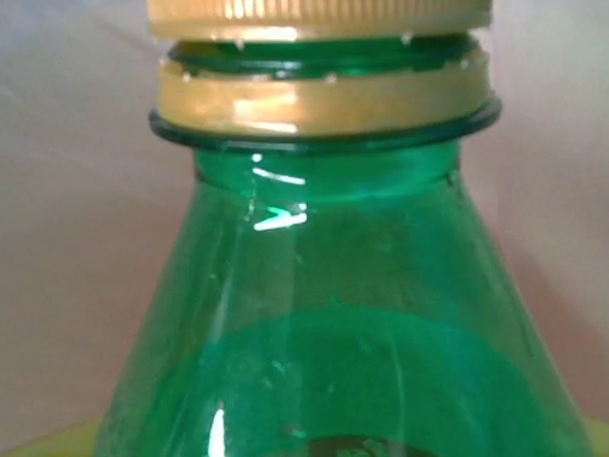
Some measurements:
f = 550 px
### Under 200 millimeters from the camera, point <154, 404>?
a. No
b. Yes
b.

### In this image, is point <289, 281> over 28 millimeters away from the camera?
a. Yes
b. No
a.

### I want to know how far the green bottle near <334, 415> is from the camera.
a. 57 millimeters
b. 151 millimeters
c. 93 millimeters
a.

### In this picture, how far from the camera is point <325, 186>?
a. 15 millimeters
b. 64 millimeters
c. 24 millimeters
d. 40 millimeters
b.

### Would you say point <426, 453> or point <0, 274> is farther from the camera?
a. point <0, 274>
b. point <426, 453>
a.

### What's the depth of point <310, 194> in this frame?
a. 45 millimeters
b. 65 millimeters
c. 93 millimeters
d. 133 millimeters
b.

